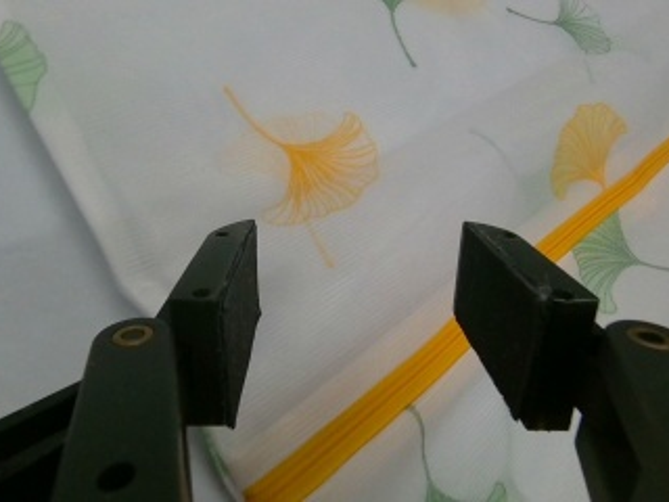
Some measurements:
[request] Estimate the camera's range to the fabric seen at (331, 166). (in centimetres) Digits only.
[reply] 17.0
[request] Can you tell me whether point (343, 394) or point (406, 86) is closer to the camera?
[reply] point (343, 394)
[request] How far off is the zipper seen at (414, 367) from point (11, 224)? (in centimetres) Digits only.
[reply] 13.7
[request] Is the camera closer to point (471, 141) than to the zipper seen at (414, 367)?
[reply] Nope.
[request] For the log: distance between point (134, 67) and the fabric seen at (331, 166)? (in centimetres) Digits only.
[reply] 7.7
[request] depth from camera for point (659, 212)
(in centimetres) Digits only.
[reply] 22.4
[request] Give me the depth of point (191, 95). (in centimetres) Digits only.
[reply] 15.8
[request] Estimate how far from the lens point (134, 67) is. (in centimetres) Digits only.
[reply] 15.3
